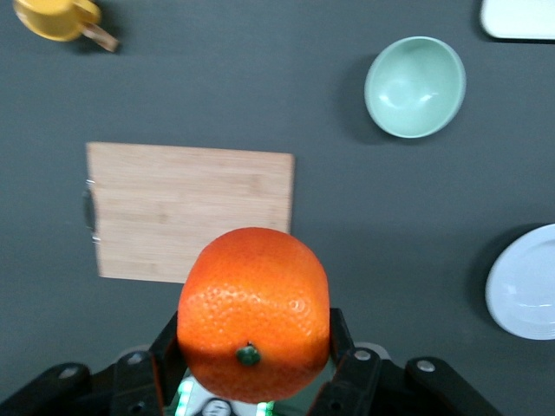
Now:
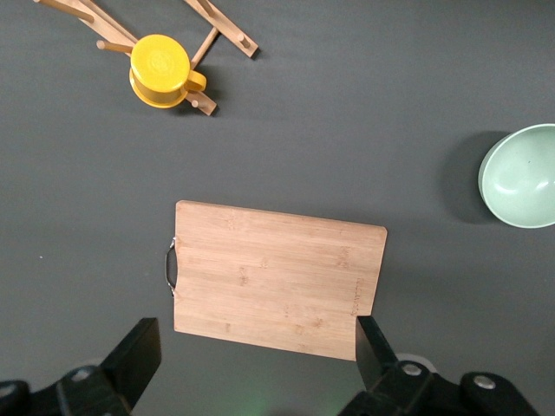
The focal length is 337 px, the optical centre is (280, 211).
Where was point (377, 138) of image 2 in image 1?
[274, 66]
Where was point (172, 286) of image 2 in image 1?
[93, 231]
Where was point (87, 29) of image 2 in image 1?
out of view
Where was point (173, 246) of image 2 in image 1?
[89, 189]
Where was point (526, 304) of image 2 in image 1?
[427, 218]
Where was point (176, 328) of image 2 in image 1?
[104, 274]
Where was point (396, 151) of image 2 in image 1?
[294, 78]
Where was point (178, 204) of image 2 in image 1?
[89, 144]
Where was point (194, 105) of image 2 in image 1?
[89, 36]
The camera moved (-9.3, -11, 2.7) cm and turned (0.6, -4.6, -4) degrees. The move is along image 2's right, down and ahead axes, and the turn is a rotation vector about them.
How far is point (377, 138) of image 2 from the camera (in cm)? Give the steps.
Match in image 1: (274, 66)
Lens distortion: small
Without the rotation = (274, 66) rotated by (-0.6, 4.6, 4) degrees = (311, 71)
Disparity in y = 71 - 138 = -67 px
Pixels from centre = 71 - 211 = -140 px
Depth = (focal length * move down - pixels from centre * move ahead) / disparity = (337 * (-11) - (-140) * 2.7) / (-67) = (-3707 - (-378)) / (-67) = -3329 / (-67) = 49.7 cm
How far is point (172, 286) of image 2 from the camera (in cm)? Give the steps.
Match in image 1: (93, 231)
Lens distortion: small
Without the rotation = (93, 231) rotated by (-0.6, 4.6, 4) degrees = (126, 222)
Disparity in y = 222 - 286 = -64 px
Pixels from centre = 222 - 211 = 11 px
Depth = (focal length * move down - pixels from centre * move ahead) / disparity = (337 * (-11) - 11 * 2.7) / (-64) = (-3707 - 29.7) / (-64) = -3736.7 / (-64) = 58.4 cm
